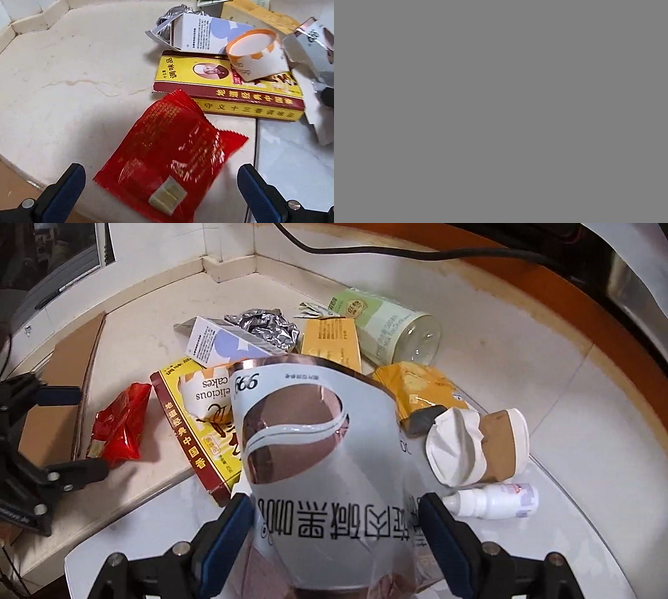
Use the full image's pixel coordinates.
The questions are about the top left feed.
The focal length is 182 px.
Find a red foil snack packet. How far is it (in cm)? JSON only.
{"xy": [172, 159], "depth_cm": 12.2}
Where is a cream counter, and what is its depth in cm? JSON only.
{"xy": [56, 79], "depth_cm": 21.6}
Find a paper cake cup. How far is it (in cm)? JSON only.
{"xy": [254, 53], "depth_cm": 12.0}
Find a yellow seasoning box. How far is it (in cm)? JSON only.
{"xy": [225, 91], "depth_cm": 14.1}
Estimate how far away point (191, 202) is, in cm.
11.6
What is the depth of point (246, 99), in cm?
13.7
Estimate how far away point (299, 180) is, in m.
0.120
